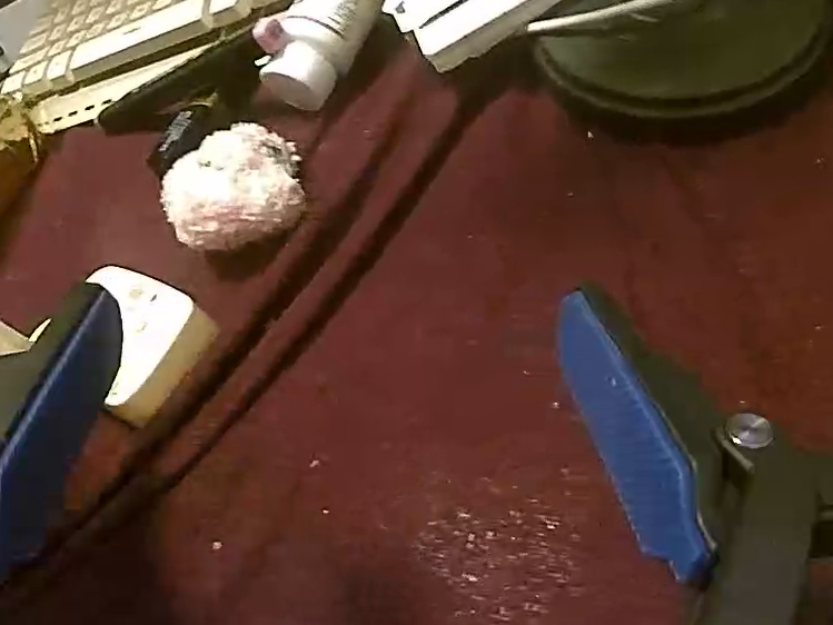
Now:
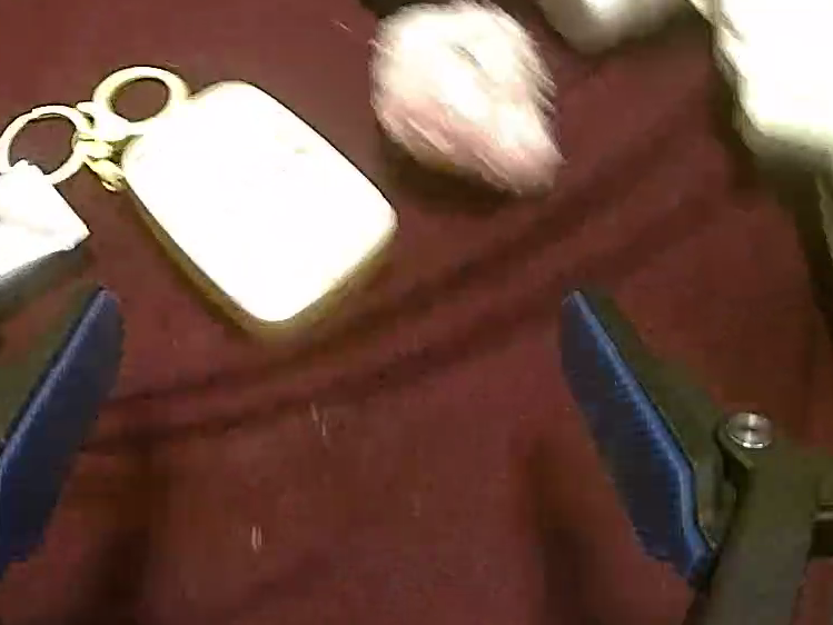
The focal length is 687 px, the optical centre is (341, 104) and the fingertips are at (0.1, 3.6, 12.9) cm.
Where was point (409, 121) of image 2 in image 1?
[191, 228]
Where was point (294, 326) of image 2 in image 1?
[173, 397]
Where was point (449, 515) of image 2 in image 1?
[347, 469]
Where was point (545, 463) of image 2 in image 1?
[405, 398]
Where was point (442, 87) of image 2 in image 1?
[194, 193]
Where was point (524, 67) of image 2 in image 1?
[256, 145]
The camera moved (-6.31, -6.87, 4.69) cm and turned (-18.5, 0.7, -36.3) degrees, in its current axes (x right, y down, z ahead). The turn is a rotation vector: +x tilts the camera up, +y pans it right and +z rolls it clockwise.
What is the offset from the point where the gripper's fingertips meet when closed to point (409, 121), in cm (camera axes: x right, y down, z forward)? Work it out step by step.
Same point in image 1: (191, 228)
Lens distortion: small
With the camera's turn undone = (191, 228) rotated by (18.5, -0.7, 36.3) degrees = (204, -99)
Disparity in y = -99 - 121 = -220 px
Pixels from centre = -99 - 104 = -203 px
Depth = (focal length * move down - pixels from centre * move ahead) / disparity = (687 * (-6.87) - (-203) * 4.69) / (-220) = (-4719.69 - (-952.07)) / (-220) = -3767.62 / (-220) = 17.1 cm
Right of the camera = (x - centre x) * depth / focal length = (409 - 341) * 17.1 / 687 = 1.7 cm
Down from the camera = (y - centre y) * depth / focal length = (121 - 104) * 17.1 / 687 = 0.4 cm
From the fingertips = (right, down, depth) - fingertips = (1.7, 0.4, 17.1) - (0.1, 3.6, 12.9) = (1.6, -3.2, 4.2) cm
Is that point where the fingertips would close? no
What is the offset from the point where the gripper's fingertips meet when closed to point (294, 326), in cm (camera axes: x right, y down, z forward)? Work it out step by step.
Same point in image 1: (173, 397)
Lens distortion: large, but it mostly cancels out here
With the camera's turn undone = (173, 397) rotated by (18.5, -0.7, 36.3) degrees = (105, 26)
Disparity in y = 26 - 326 = -300 px
Pixels from centre = 26 - 104 = -78 px
Depth = (focal length * move down - pixels from centre * move ahead) / disparity = (687 * (-6.87) - (-78) * 4.69) / (-300) = (-4719.69 - (-365.82)) / (-300) = -4353.87 / (-300) = 14.5 cm
Right of the camera ~ -1.0 cm
Down from the camera ~ 4.9 cm
From the fingertips = (right, down, depth) - fingertips = (-1.0, 4.9, 14.5) - (0.1, 3.6, 12.9) = (-1.1, 1.3, 1.6) cm
Is that point where the fingertips would close? maybe
